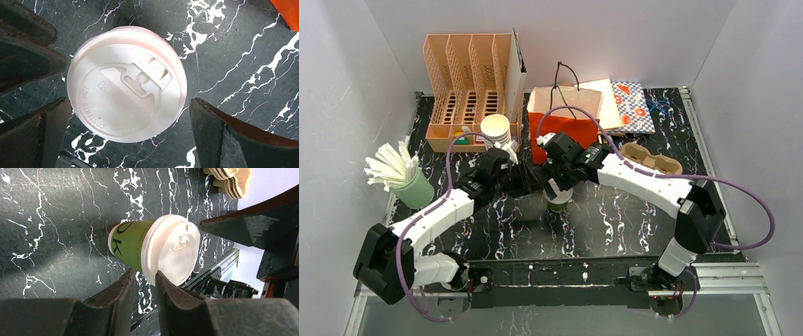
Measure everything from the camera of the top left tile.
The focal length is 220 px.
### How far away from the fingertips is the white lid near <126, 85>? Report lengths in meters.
0.012

